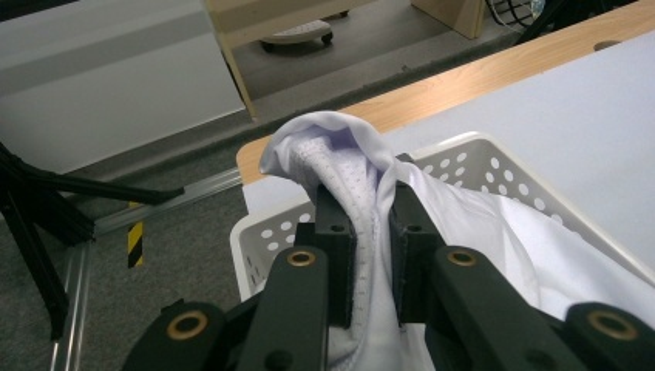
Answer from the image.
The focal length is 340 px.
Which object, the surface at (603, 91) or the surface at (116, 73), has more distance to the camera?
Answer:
the surface at (116, 73)
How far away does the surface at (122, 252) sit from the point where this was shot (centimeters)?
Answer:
110.4 cm
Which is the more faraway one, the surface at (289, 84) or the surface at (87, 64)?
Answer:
the surface at (289, 84)
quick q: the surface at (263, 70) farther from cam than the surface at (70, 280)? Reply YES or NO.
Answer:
YES
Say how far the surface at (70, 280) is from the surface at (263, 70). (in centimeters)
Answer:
123.9 cm
